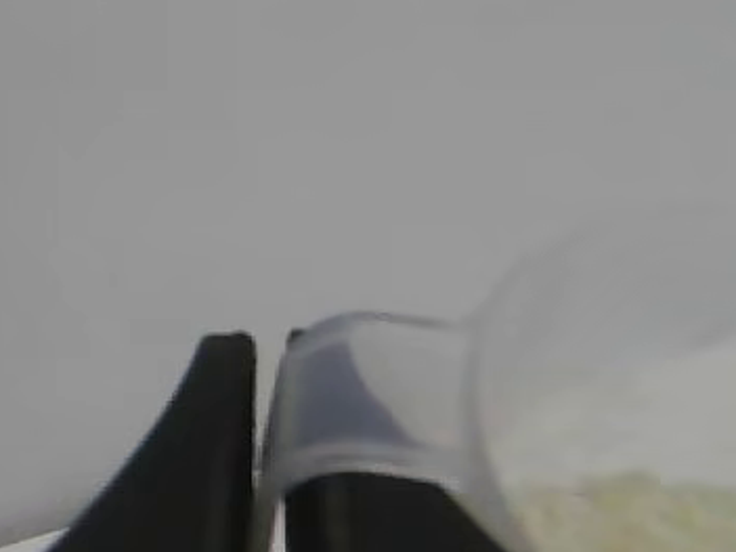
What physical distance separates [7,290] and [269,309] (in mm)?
100

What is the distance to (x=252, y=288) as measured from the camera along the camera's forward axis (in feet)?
1.333

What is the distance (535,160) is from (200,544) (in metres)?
0.367

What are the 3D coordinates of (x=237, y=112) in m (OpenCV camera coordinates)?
(-0.045, -0.056, 0.368)

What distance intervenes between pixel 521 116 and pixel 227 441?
0.340 m

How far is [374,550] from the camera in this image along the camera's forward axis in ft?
0.261

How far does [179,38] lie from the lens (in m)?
0.345

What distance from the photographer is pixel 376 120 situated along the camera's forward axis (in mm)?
393

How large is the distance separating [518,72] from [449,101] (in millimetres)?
30

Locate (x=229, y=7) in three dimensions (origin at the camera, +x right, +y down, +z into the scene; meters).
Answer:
(-0.045, -0.088, 0.348)

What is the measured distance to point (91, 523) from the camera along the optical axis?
3.24 inches

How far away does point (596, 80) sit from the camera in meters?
0.426

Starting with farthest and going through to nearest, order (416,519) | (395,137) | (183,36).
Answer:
(395,137), (183,36), (416,519)

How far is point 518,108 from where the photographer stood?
417 mm

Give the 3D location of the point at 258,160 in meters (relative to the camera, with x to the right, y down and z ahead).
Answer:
(-0.039, -0.041, 0.381)

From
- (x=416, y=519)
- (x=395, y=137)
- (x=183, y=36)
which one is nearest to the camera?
(x=416, y=519)

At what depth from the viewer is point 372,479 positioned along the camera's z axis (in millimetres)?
90

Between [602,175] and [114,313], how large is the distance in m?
0.204

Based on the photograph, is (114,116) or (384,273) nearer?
(114,116)

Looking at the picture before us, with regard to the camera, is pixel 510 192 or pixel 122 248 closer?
pixel 122 248

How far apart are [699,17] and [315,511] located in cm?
39.2

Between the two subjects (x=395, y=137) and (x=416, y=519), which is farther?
(x=395, y=137)

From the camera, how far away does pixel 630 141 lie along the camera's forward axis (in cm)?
44.6
